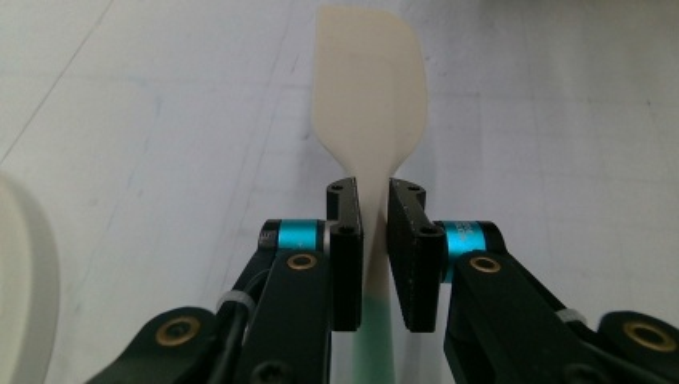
Between the surface at 628,266 and the surface at 594,61, the nearer to the camera turns out to be the surface at 628,266.
The surface at 381,253 and the surface at 617,293 are 9.2 cm apart.
Measured from the camera, the surface at 407,148 is 11.6 cm away.
The distance from the camera to the surface at 381,253 is 9.4 cm.
The camera is separated from the surface at 16,288 by 12.9 cm.
